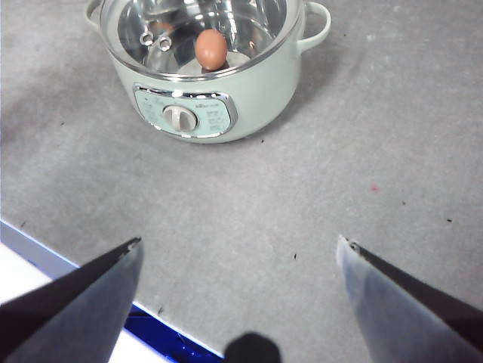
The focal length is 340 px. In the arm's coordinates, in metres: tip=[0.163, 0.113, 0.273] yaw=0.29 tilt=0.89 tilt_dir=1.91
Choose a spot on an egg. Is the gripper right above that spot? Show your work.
Egg: pixel (212, 47)
Where the gripper would land: (258, 328)
Gap right in the image: about -0.056 m
Gap up in the image: about 0.320 m
Image right, in the arm's axes = (cos(yaw), sin(yaw)) = (cos(0.29), sin(0.29)) = (0.958, 0.286)
Image up, in the arm's axes = (-sin(yaw), cos(yaw)) = (-0.286, 0.958)
Move = gap right * image right + gap up * image up = -0.056 * (0.958, 0.286) + 0.320 * (-0.286, 0.958) = (-0.145, 0.291) m
Target = tip + move = (0.163, 0.113) + (-0.145, 0.291) = (0.018, 0.404) m
Distance to move = sqrt((-0.145)^2 + 0.291^2) = 0.325 m
Lined up (within 0.02 m)? 0.325 >= 0.02, so no
